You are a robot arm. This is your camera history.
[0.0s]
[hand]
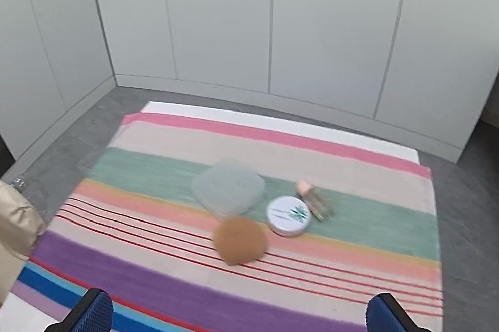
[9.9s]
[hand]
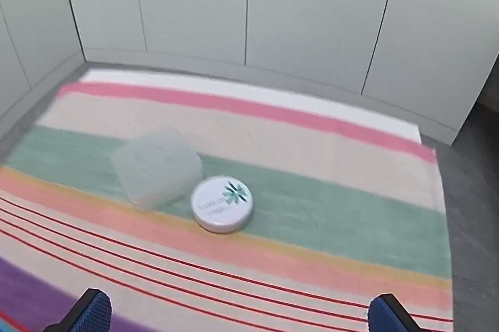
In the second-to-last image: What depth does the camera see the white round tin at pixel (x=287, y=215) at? 39.7 centimetres
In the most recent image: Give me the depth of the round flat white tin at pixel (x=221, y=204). 28.4 centimetres
